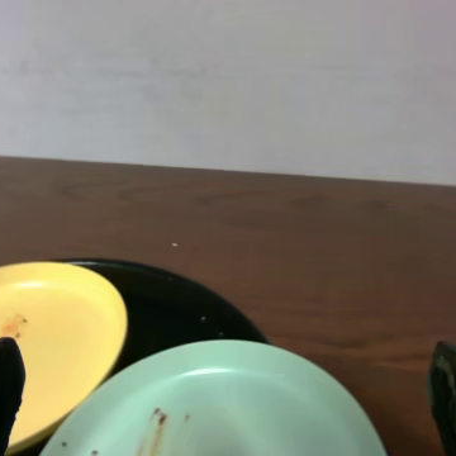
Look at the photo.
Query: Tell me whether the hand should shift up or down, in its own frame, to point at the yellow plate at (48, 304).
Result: Down.
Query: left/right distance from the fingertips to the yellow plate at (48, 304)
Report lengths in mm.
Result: 154 millimetres to the left.
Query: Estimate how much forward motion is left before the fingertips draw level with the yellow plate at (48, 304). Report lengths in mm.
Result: Roughly 229 millimetres.
